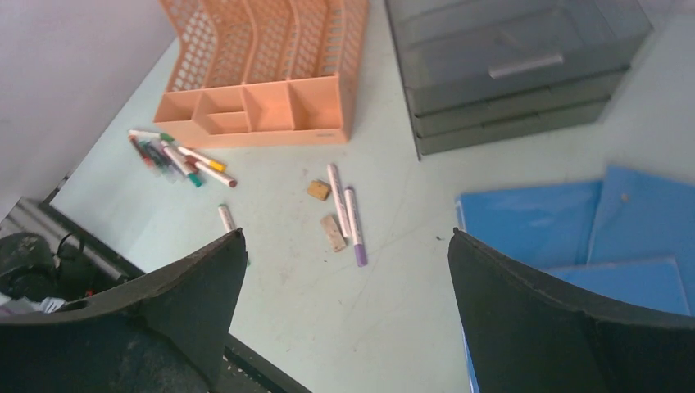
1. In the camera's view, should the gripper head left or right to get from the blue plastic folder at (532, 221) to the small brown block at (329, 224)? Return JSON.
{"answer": "left"}
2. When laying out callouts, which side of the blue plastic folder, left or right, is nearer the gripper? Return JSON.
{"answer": "left"}
